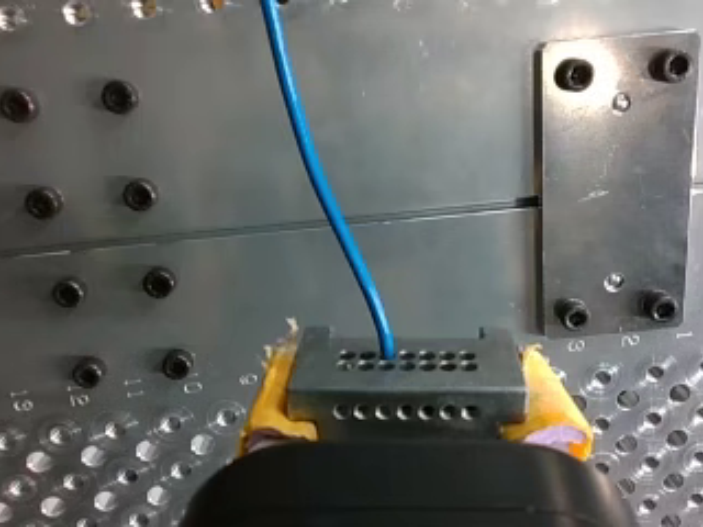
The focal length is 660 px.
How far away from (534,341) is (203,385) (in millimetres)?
121

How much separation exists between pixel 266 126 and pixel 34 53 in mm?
71

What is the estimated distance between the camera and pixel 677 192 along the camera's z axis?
0.706ft

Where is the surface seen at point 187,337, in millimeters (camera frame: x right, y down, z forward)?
(-57, 26, 236)

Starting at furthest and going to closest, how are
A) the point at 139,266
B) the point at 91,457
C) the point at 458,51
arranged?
1. the point at 91,457
2. the point at 139,266
3. the point at 458,51

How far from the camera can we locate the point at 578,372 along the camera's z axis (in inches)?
9.50

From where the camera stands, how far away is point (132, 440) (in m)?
0.248

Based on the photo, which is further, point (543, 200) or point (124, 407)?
point (124, 407)

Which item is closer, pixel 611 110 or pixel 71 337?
pixel 611 110

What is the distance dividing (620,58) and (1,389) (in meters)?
0.237

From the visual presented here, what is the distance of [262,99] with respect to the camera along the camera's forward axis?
21.1 centimetres

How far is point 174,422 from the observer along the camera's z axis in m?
0.247

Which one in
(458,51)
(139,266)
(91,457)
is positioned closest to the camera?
(458,51)

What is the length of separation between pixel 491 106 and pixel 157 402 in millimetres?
156

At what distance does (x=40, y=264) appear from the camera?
0.746 ft

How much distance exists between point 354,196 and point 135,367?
0.099 m

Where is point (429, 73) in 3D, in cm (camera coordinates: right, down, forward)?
(2.5, -6.0, 20.9)

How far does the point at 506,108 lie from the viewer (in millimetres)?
212

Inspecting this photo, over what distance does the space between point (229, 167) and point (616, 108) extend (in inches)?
4.93

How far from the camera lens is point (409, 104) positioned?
0.694ft

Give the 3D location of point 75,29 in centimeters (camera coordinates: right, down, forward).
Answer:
(-8.1, -6.9, 20.5)

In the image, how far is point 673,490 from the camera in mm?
258

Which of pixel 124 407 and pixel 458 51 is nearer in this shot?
pixel 458 51
